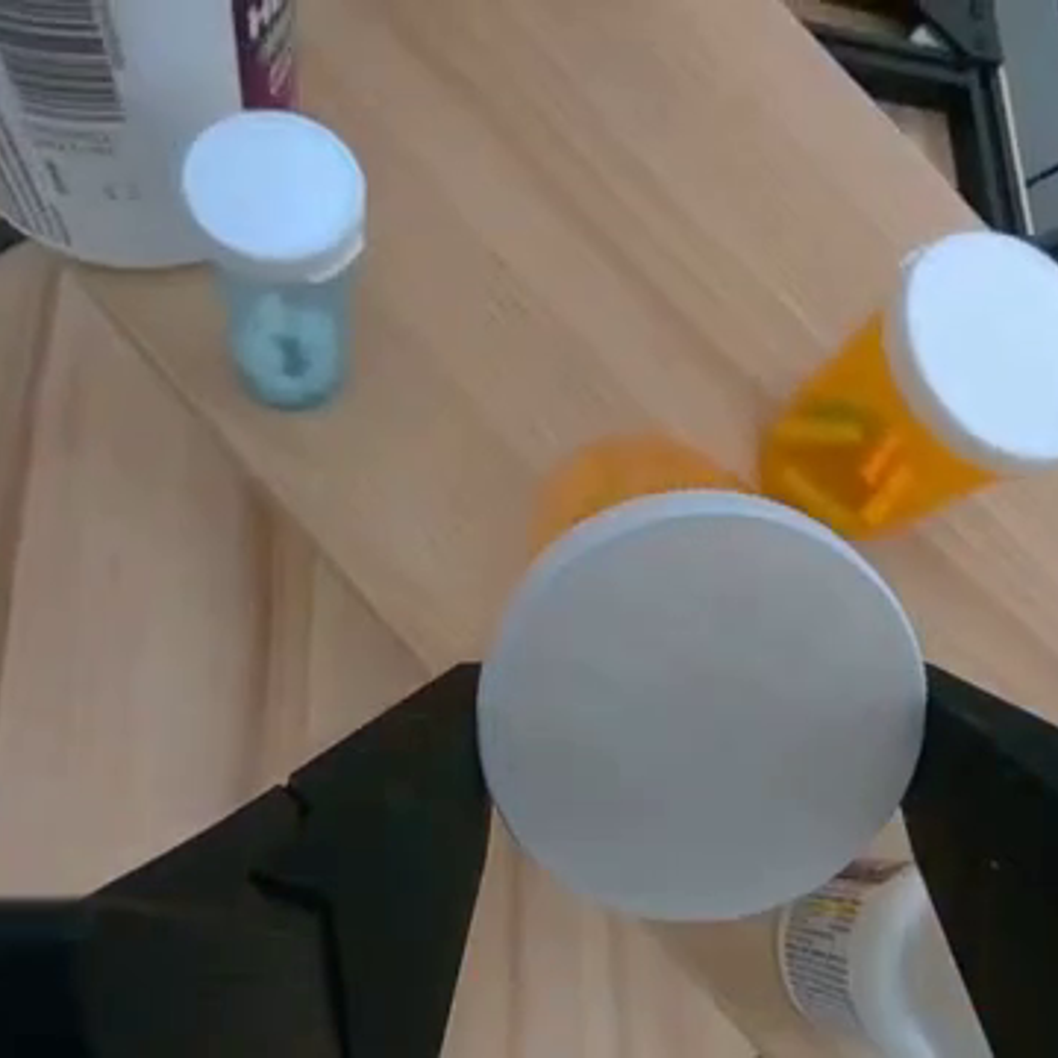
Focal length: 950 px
Determine whether the white cap at (271, 171) is narrower than 1.1 centimeters. Answer yes or no.
Answer:
No
Estimate, in the real 3D scene, the distance from the white cap at (271, 171) to the small white bottle at (865, 959).
Answer:
Approx. 16.0 centimeters
